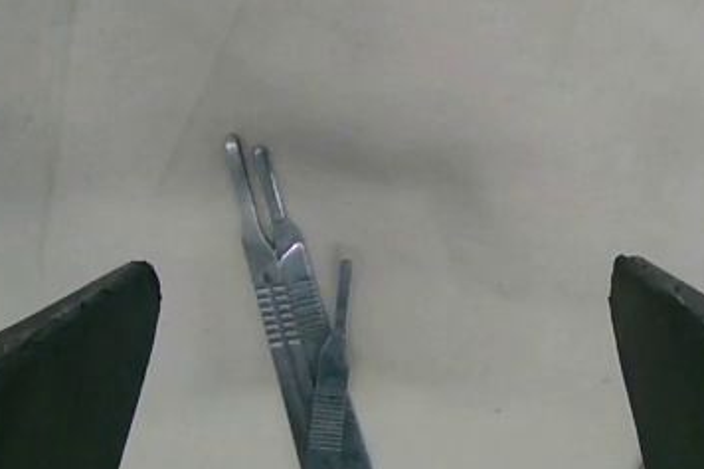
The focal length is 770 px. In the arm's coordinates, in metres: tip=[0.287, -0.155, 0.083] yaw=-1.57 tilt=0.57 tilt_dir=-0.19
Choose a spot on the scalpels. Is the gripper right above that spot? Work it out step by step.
Scalpels: at (301, 376)
Where the gripper would land: (362, 158)
Error right in the picture ≈ -0.019 m
Error up in the picture ≈ -0.069 m
Picture right, in the arm's axes = (cos(yaw), sin(yaw)) = (cos(-1.57), sin(-1.57)) = (0.001, -1.000)
Picture up, in the arm's axes = (-sin(yaw), cos(yaw)) = (1.000, 0.001)
Move = error right · picture right + error up · picture up = -0.019 · (0.001, -1.000) + (-0.069) · (1.000, 0.001) = (-0.069, 0.019) m
Target = tip + move = (0.287, -0.155) + (-0.069, 0.019) = (0.218, -0.136) m
Length of the move = √((-0.069)² + 0.019²) = 0.072 m
Lined up (within 0.02 m)? 0.072 ≥ 0.02, so no
